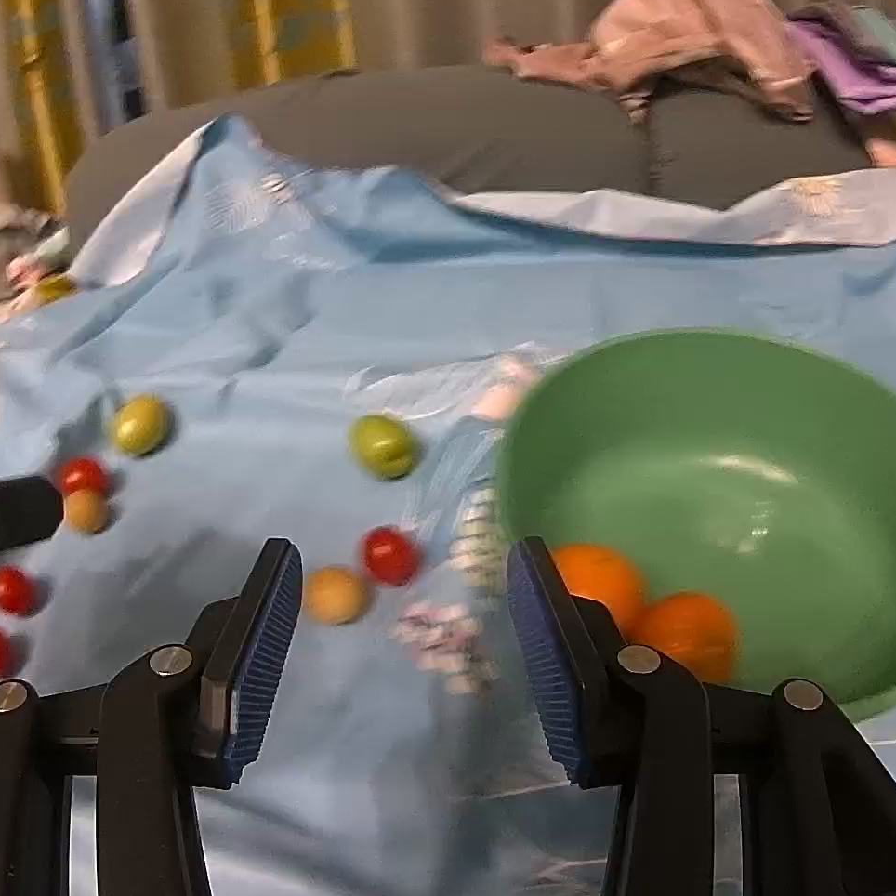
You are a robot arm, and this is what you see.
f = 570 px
Measured side to side, is the green fruit near (x=383, y=444) larger than 6 centimeters? Answer: No.
Okay, the green fruit near (x=383, y=444) versus the red tomato near (x=388, y=554): which one's closer to the camera? Answer: The red tomato.
For this image, determine the depth of the green bowl. Answer: 26.0 centimeters.
